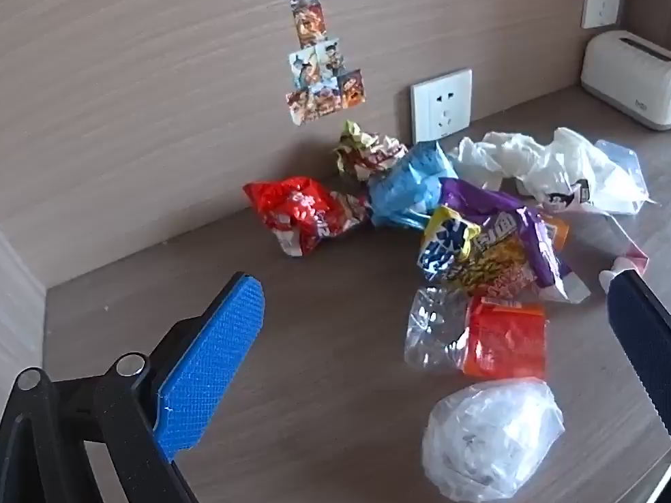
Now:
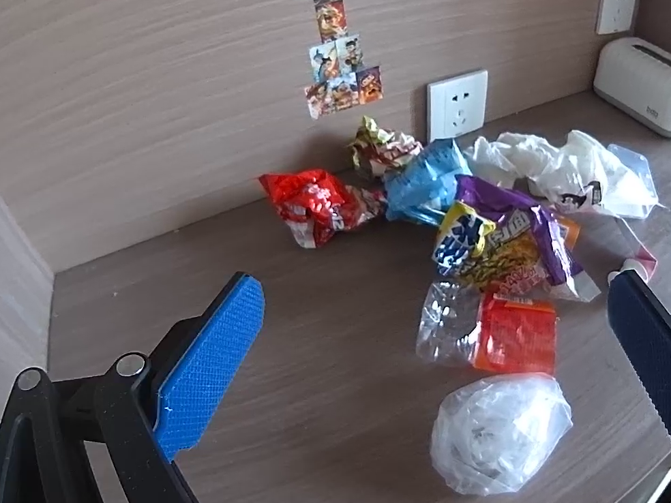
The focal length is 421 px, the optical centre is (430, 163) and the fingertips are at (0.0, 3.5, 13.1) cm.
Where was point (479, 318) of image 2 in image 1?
[467, 324]
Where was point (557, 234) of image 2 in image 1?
[544, 236]
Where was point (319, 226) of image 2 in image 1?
[305, 234]
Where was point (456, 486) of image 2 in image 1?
[450, 494]
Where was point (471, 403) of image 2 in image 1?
[460, 410]
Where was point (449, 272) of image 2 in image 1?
[435, 278]
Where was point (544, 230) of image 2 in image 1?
[531, 232]
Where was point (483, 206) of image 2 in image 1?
[467, 210]
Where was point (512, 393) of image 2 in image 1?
[502, 400]
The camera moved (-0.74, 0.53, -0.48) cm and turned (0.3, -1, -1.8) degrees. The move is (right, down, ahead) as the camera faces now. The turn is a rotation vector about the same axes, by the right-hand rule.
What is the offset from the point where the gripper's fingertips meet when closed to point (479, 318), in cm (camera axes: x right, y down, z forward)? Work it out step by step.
Match in image 1: (467, 324)
Lens distortion: small
Without the rotation = (467, 324) rotated by (-0.3, 1, 1.8) degrees = (469, 328)
Disparity in x = 469 − 479 = -10 px
Pixels from centre = 469 − 430 = 39 px
Depth = (focal length × move right − pixels from centre × move ahead) ÷ disparity = (421 × (-0.74) − 39 × (-0.48)) ÷ (-10) = (-311.54 − (-18.72)) ÷ (-10) = -292.82 ÷ (-10) = 29.3 cm
Right of the camera ≈ 3.6 cm
Down from the camera ≈ 11.4 cm
Offset = (right, down, depth) − fingertips = (3.6, 11.4, 29.3) − (0.0, 3.5, 13.1) = (3.6, 7.9, 16.2) cm
Between the fingers? no
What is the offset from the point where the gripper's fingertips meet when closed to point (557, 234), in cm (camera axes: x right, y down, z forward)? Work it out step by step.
Match in image 1: (544, 236)
Lens distortion: small
Without the rotation = (544, 236) rotated by (-0.3, 1, 1.8) degrees = (550, 242)
Disparity in y = 242 − 234 = 8 px, too small to triangulate
Depth ≈ 31.3 cm
Right of the camera ≈ 9.9 cm
Down from the camera ≈ 5.5 cm
Offset = (right, down, depth) − fingertips = (9.9, 5.5, 31.3) − (0.0, 3.5, 13.1) = (9.9, 2.0, 18.2) cm
Between the fingers? no
